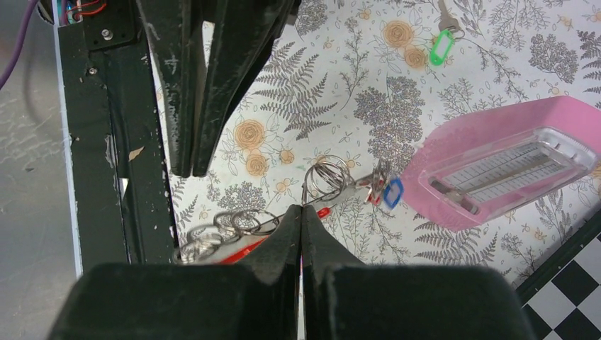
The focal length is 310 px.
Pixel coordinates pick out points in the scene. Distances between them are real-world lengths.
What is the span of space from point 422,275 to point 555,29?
1.710 feet

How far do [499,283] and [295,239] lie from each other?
0.07m

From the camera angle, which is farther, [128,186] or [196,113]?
[128,186]

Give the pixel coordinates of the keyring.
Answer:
[237, 252]

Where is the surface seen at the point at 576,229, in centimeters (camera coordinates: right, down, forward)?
(32.1, 6.6, 35.7)

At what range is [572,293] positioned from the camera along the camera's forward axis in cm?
32.8

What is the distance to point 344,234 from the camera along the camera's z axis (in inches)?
14.59

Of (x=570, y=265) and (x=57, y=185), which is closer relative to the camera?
(x=570, y=265)

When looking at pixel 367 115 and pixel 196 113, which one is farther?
pixel 367 115

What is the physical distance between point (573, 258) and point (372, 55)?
33.1cm

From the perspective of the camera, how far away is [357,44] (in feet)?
1.34

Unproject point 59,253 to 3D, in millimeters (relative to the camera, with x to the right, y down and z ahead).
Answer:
(-308, 101, 383)

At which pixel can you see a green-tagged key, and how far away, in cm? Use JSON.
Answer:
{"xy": [441, 48], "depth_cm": 39.9}

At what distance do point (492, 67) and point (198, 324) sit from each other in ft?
1.54

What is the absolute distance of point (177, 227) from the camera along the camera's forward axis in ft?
1.25

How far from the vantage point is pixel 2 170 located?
40.4cm

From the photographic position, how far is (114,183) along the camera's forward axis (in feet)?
1.29

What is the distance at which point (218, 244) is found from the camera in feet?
1.24

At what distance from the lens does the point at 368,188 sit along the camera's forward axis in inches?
14.86
